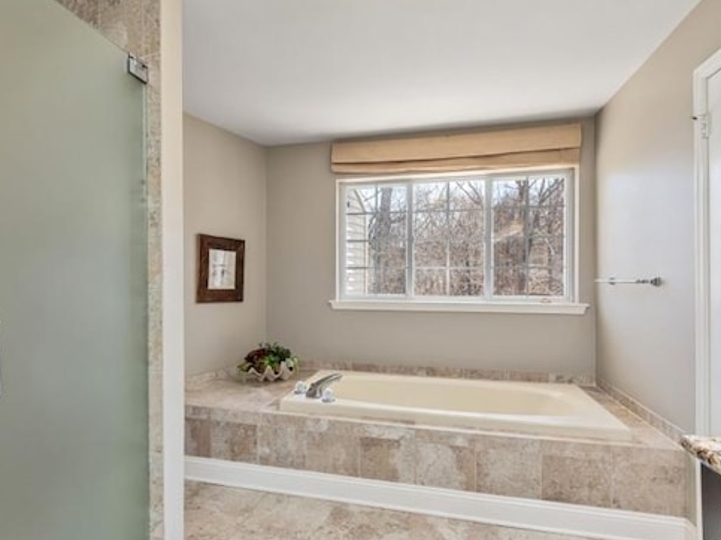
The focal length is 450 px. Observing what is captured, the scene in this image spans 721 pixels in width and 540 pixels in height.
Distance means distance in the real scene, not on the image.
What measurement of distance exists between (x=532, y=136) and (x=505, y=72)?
887 millimetres

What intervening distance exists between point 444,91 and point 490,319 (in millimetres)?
1674

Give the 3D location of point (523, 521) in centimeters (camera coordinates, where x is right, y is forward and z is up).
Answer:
(77, 225, -120)

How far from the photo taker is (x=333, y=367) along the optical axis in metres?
3.71

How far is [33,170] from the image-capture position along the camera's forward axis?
1132mm

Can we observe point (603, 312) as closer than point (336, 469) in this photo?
No

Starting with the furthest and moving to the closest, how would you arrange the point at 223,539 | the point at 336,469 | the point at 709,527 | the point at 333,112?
the point at 333,112
the point at 336,469
the point at 223,539
the point at 709,527

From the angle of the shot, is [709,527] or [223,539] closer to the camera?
[709,527]

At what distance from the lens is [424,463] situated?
235 cm

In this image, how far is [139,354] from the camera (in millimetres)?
1526

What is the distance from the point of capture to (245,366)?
10.6 feet

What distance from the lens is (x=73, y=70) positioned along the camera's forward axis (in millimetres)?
1263

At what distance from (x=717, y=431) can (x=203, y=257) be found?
287 cm

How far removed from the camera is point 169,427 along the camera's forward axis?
1586mm

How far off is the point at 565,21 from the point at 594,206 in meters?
1.60

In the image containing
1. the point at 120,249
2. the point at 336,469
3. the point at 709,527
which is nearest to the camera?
the point at 709,527

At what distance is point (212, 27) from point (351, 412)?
2037 mm

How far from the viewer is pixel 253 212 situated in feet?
12.3

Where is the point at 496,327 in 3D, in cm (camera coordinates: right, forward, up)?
(99, 346, -43)

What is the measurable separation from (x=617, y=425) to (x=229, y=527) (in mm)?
1928

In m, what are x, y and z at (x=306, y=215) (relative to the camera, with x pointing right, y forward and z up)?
(-0.47, 3.81, 0.47)

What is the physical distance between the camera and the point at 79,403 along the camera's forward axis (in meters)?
1.30

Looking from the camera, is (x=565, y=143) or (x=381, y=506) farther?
(x=565, y=143)
